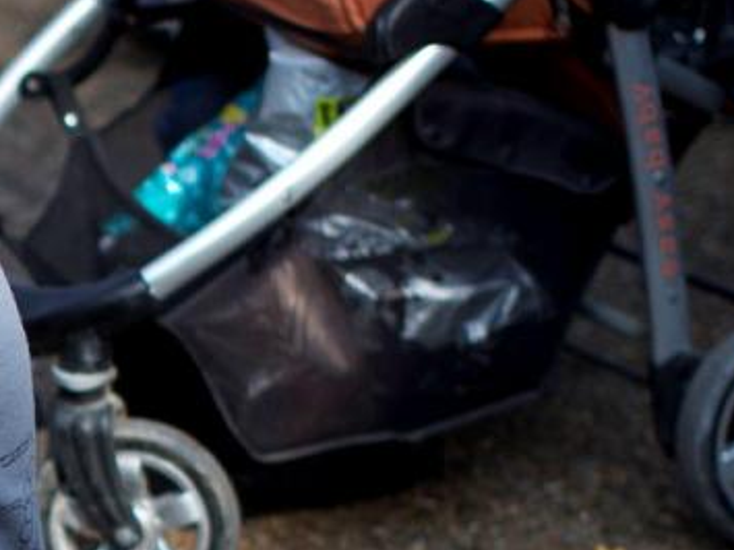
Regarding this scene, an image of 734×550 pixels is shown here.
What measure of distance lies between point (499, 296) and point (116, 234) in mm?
555

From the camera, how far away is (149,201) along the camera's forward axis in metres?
3.76

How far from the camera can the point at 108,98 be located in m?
5.62

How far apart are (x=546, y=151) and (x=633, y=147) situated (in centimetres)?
13

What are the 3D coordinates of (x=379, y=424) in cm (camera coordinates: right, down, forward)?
(2, 21, 369)

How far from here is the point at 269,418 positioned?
3.61 m

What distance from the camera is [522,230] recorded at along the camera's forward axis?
3.78 meters

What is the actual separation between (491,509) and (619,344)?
0.80 m

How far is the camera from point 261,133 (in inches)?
148

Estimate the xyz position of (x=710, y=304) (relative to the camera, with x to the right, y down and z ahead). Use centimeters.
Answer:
(63, 6, 489)

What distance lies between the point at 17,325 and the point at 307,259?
1.14 m

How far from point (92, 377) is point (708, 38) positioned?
1.11 metres

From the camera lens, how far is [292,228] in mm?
3612

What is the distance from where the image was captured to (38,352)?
11.1 feet

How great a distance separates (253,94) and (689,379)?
76cm

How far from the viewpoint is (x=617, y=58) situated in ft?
12.1

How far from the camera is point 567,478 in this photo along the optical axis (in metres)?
4.14

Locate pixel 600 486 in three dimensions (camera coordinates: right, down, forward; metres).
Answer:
(0.36, 0.33, 4.12)
